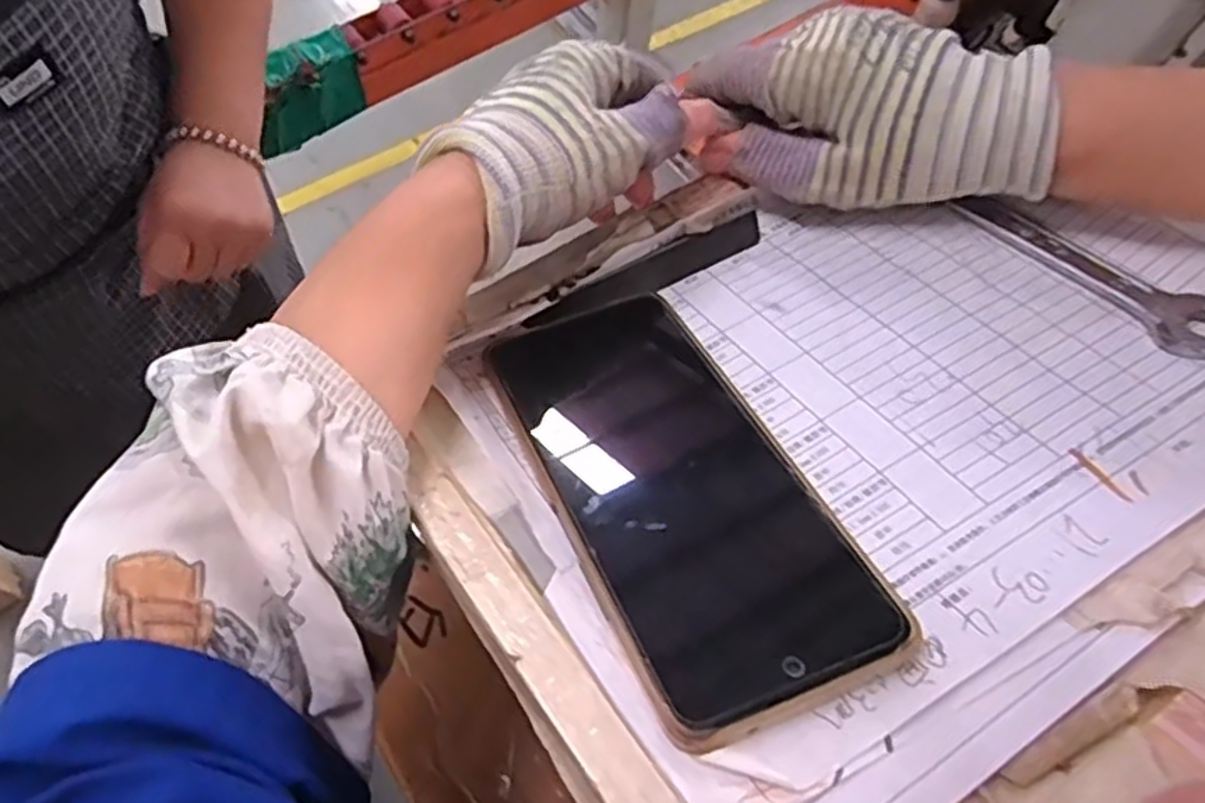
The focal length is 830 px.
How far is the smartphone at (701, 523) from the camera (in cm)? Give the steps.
Edge pixels: (587, 312), (801, 711)
Real size across the line of sight ~ 15.0 cm
Apparent size = sqrt((801 - 587)**2 + (711 - 312)**2) = 453 px
Distance = focal length * real size / apparent size = 830 * 15.0 / 453 = 27.5 cm
